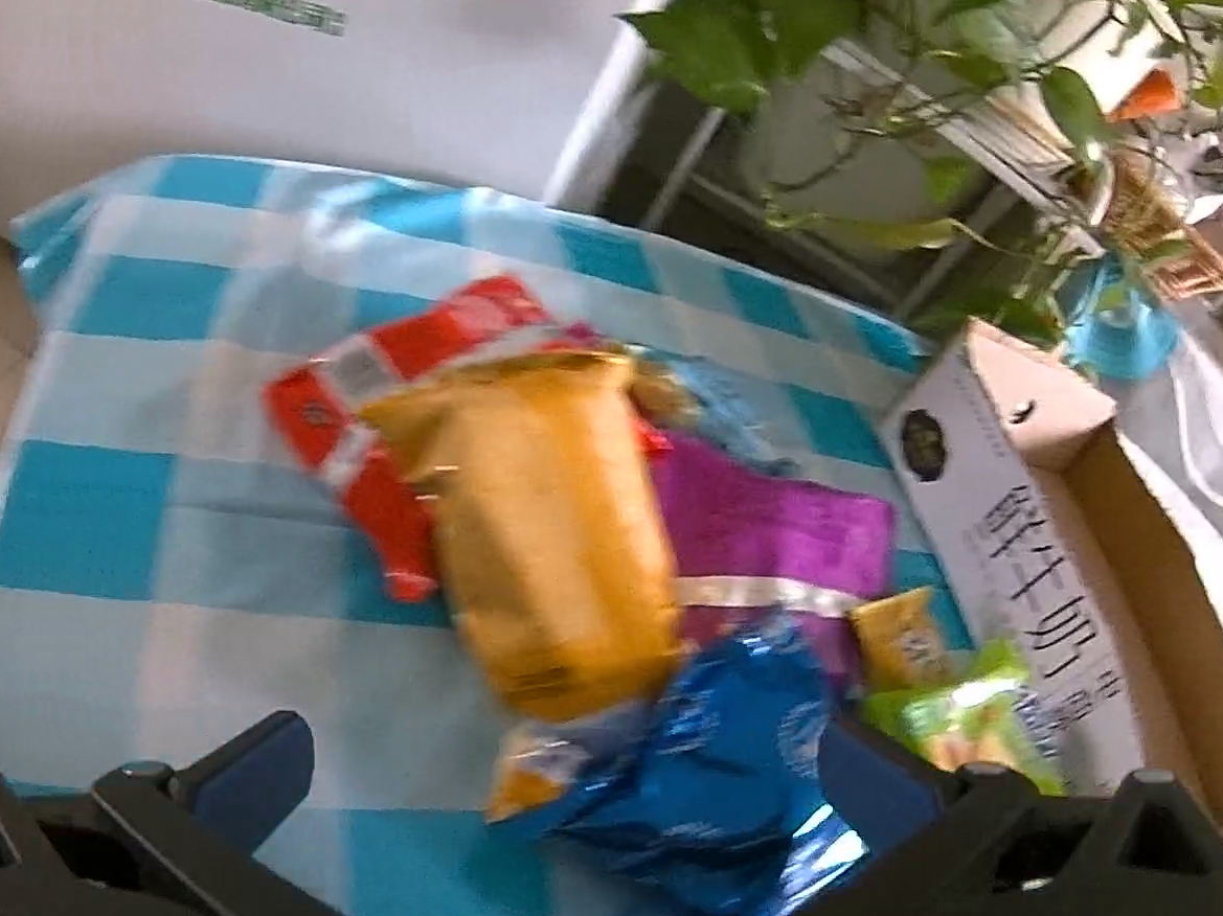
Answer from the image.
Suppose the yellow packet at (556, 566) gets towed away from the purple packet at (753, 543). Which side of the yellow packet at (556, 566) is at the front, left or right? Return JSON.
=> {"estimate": "left"}
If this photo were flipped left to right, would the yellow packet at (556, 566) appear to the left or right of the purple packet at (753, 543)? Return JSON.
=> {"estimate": "right"}
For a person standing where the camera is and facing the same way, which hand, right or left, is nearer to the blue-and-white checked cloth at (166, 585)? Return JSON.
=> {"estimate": "left"}
